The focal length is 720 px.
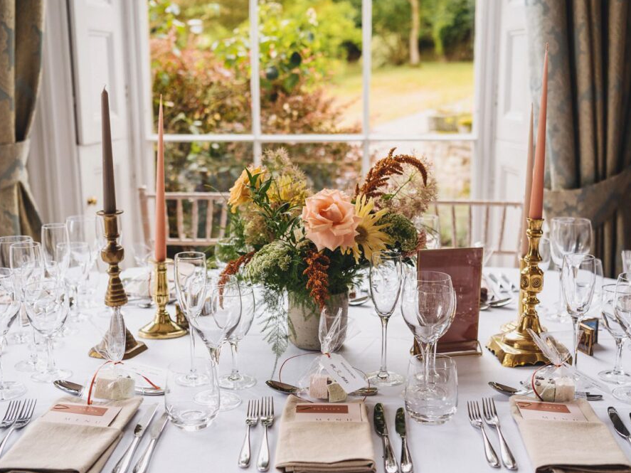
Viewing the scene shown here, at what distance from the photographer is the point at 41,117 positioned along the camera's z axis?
2903 millimetres

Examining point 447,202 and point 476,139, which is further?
point 476,139

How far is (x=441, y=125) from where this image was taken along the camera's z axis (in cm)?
375

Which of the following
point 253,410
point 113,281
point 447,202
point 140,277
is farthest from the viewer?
point 447,202

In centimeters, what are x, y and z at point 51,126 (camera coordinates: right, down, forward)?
(-106, -44, 291)

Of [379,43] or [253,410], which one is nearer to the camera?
[253,410]

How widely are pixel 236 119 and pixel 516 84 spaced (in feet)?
4.51

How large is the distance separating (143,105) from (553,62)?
192 cm

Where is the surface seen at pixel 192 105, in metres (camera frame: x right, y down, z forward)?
(-0.63, -0.67, 3.70)

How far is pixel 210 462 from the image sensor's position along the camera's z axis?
1.09 meters

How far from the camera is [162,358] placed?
4.95 ft

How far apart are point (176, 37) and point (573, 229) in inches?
101

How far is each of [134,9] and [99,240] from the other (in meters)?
1.97

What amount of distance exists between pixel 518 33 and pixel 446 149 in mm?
690

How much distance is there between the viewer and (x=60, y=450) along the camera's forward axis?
1.09 meters

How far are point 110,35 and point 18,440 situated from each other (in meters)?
2.50

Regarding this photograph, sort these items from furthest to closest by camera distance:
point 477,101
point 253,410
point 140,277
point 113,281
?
point 477,101
point 140,277
point 113,281
point 253,410

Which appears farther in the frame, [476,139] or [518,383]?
[476,139]

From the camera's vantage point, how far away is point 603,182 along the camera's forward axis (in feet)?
9.05

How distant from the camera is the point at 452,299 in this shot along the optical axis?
1244mm

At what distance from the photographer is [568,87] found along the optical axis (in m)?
2.72

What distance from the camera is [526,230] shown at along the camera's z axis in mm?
1502

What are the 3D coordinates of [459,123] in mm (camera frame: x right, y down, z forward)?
(743, -582, 3679)
